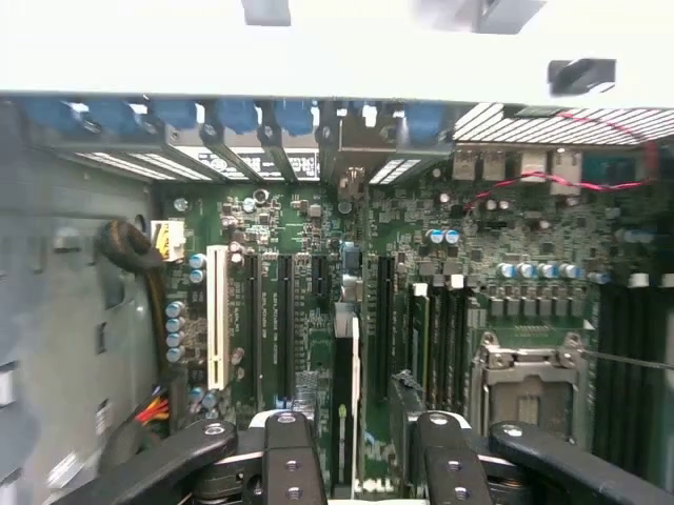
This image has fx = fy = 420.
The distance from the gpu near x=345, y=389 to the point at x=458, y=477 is 0.11 meters.
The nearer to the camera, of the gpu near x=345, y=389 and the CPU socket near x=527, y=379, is the gpu.
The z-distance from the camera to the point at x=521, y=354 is 0.26 meters.
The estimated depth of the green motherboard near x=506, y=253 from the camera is 0.26 meters.
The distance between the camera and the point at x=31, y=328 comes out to 0.15 meters.
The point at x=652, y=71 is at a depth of 0.11 meters.
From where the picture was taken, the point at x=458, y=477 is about 0.08 meters away.
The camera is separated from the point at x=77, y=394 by 0.18 meters.
